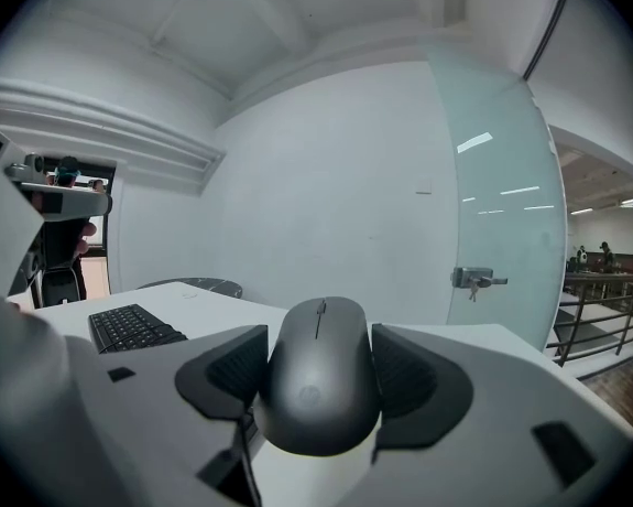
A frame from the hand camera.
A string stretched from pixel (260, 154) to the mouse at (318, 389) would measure 165 centimetres.
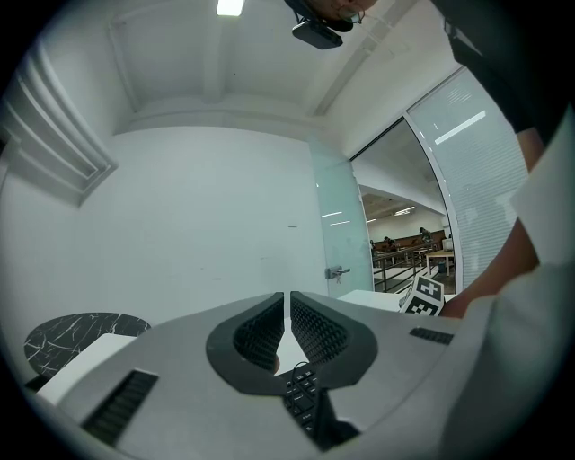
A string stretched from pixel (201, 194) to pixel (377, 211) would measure 643 centimetres.
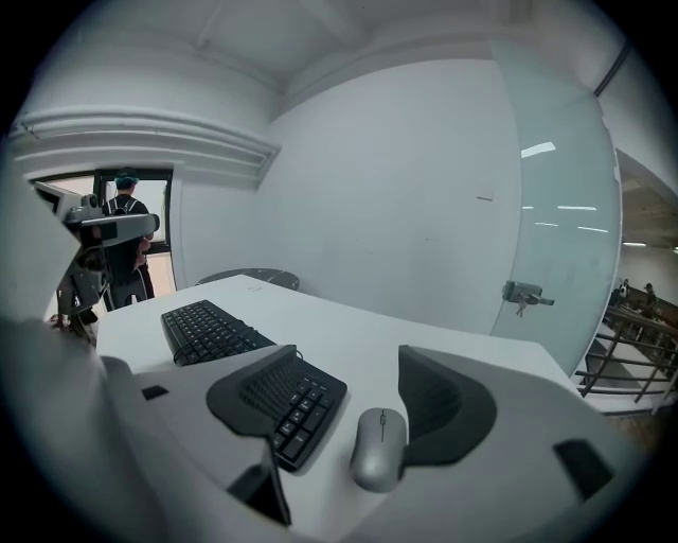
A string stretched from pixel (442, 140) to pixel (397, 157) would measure 29 centimetres.
